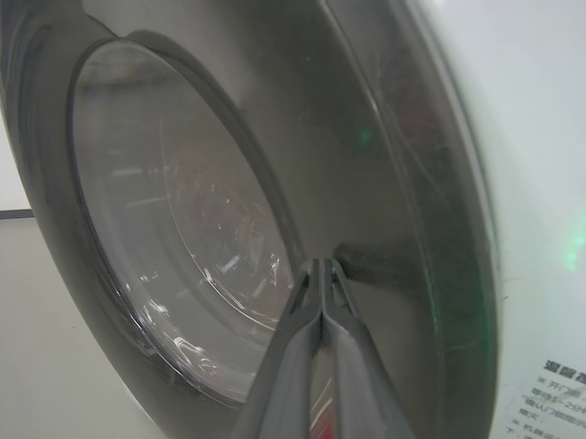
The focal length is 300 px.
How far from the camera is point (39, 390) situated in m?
0.631

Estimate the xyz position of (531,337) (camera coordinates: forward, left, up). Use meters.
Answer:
(0.113, -0.096, -0.048)

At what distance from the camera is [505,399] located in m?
0.131

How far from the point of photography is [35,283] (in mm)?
932

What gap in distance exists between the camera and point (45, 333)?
0.772m

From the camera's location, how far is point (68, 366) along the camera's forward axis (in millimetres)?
689

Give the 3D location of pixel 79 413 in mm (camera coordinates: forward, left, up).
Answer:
(588, 418, -381)

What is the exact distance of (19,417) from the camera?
1.888ft

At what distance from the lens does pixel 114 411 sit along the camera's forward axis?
595 millimetres

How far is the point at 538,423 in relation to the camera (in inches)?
4.47

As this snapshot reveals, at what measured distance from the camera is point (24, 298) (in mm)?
870
